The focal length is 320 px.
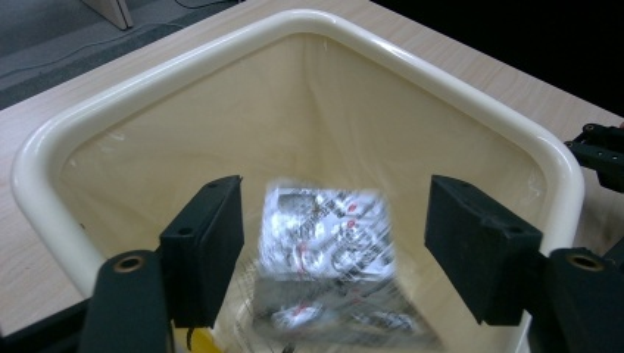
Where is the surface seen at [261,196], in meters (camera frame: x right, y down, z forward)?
(-0.037, 0.015, 0.242)

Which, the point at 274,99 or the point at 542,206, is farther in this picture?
the point at 274,99

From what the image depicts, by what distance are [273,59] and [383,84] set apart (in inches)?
2.37

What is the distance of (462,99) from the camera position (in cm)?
14.6

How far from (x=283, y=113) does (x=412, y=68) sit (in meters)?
0.083

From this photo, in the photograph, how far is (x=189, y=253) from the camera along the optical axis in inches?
2.61

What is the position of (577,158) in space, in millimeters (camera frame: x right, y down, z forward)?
(229, -15, 271)

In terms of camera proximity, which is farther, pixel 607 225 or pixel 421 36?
pixel 421 36

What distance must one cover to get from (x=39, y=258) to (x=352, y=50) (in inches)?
10.17

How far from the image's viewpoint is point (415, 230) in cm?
22.3

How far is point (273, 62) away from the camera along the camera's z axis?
0.559 feet

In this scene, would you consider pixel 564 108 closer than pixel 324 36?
No

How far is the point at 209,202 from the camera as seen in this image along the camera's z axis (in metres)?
0.081

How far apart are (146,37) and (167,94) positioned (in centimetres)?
158.4

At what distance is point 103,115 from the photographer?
11.4 cm

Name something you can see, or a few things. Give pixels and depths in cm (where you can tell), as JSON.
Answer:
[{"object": "bin", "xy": [442, 81], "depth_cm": 14.8}, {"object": "silver foil packet", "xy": [328, 228]}]

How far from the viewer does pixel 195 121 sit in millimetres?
154

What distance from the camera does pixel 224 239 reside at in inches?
3.21
